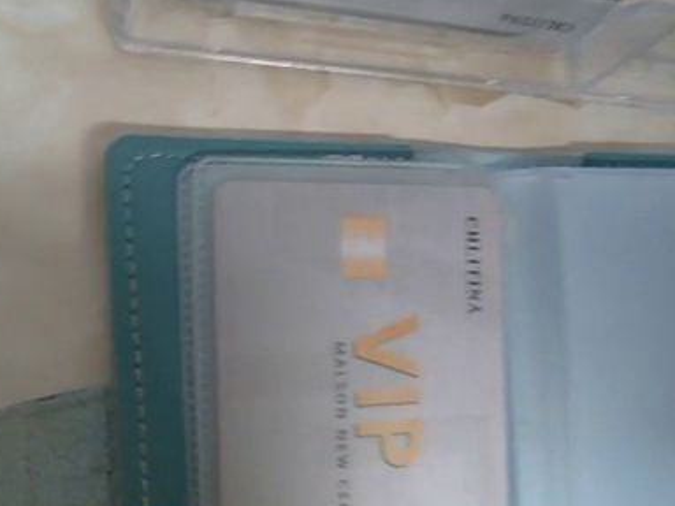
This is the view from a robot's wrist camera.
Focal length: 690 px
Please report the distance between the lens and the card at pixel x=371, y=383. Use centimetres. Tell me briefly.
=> Seen from the camera, the card at pixel x=371, y=383 lies at a depth of 12.1 centimetres.
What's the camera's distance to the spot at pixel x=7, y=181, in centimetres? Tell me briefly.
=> The z-distance from the camera to the spot at pixel x=7, y=181 is 10.8 centimetres.
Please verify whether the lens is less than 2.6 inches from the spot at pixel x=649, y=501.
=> no
